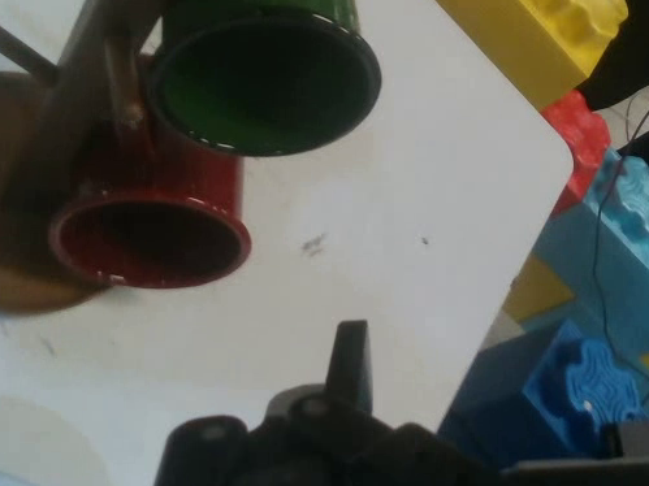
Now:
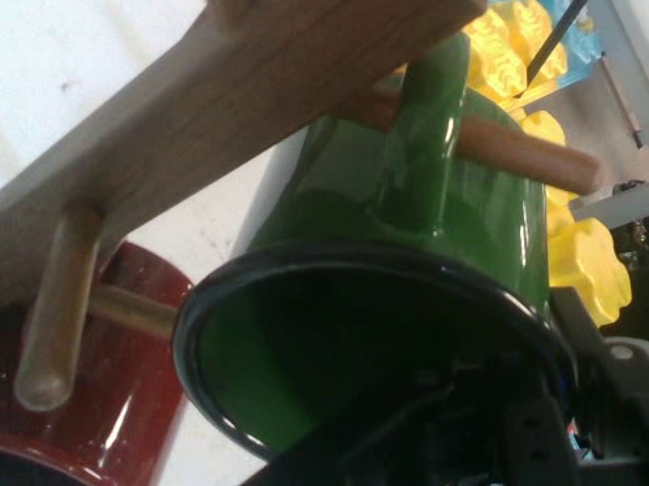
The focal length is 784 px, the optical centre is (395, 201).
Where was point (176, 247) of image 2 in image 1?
hidden
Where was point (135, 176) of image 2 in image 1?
[136, 2]
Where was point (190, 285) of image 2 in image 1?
hidden
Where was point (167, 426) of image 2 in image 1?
[232, 175]
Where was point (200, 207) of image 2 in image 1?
hidden
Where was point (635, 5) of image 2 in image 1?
out of view
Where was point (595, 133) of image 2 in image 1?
out of view
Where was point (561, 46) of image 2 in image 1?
out of view
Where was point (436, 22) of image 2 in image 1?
out of view
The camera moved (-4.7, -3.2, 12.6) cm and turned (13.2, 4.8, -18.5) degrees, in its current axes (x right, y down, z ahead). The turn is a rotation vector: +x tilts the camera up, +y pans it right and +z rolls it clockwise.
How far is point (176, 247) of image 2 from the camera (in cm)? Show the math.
Match in image 1: hidden, so can't triangulate
Depth by eye ≈ 43.9 cm
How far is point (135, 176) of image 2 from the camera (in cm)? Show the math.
Match in image 1: (136, 2)
Lens distortion: small
With the camera's turn undone = (136, 2) rotated by (-13.2, -4.8, 18.5) degrees = (122, 100)
Disparity in y = 100 - 176 = -76 px
Pixels from centre = 100 - 201 = -101 px
Depth = (focal length * move down - pixels from centre * move ahead) / disparity = (784 * (-3.2) - (-101) * 12.6) / (-76) = (-2508.8 - (-1272.6)) / (-76) = -1236.2 / (-76) = 16.3 cm
